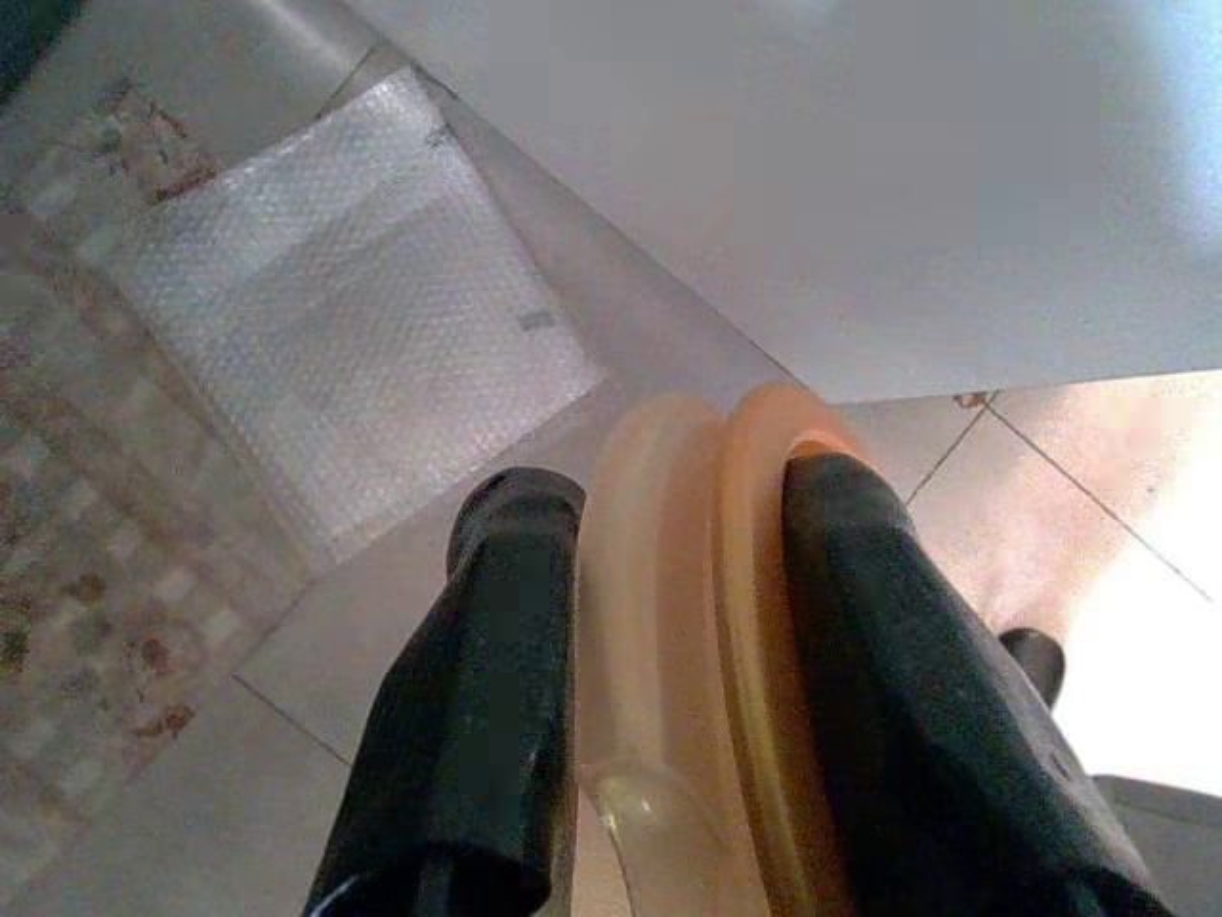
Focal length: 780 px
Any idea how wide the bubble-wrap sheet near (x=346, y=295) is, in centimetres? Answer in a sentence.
The bubble-wrap sheet near (x=346, y=295) is roughly 26.0 centimetres across.

